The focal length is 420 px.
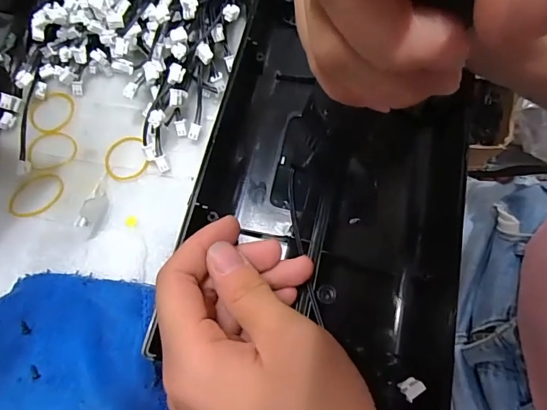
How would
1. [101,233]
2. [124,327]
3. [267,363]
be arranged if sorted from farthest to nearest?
1. [101,233]
2. [124,327]
3. [267,363]

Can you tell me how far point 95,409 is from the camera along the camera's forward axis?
0.211 m

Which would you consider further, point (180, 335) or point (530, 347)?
point (530, 347)

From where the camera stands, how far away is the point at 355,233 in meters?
0.239

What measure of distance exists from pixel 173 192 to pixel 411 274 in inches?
5.85

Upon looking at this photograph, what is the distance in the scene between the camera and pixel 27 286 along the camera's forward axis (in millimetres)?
228

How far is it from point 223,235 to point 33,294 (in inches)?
4.53

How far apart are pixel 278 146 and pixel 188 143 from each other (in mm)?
59

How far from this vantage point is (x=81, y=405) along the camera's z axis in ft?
0.700

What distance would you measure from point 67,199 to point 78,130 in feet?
0.160

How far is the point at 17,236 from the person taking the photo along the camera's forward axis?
25.1 centimetres

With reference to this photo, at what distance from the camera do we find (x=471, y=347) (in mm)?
355

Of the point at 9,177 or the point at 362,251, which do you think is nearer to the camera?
the point at 362,251

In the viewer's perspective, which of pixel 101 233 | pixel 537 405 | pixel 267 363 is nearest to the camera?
pixel 267 363

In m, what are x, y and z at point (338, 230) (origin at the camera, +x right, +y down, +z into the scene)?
(0.036, 0.015, 0.239)

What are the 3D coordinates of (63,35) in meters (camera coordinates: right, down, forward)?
(-0.137, -0.111, 0.277)

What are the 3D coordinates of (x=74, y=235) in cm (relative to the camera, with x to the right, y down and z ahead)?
(-11.7, 1.8, 25.0)

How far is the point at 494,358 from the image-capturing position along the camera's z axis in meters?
0.340

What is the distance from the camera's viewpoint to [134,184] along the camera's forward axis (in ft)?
0.869

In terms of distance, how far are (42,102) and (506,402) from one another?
0.412m

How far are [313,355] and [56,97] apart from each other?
24.6 centimetres

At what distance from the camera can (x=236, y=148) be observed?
282mm
